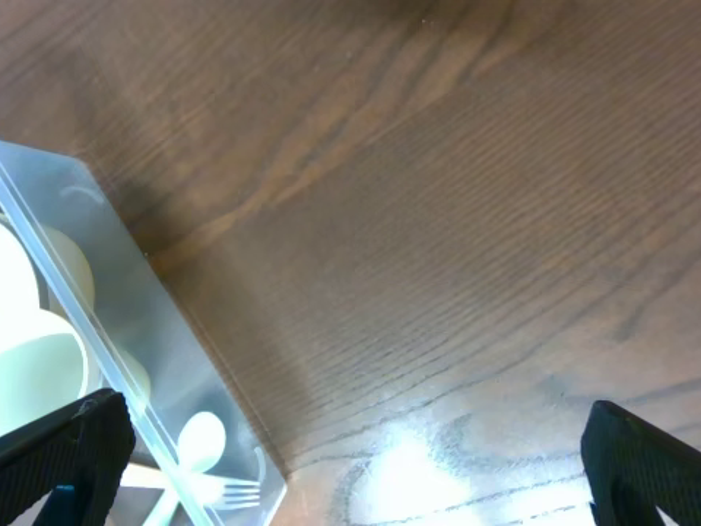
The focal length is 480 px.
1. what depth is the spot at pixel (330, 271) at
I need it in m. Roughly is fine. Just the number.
0.32
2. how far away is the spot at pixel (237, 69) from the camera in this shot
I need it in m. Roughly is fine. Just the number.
0.32
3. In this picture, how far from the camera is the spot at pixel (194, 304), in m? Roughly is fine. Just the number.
0.34
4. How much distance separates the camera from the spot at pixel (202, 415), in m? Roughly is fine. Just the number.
0.33
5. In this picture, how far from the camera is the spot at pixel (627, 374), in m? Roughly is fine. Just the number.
0.28
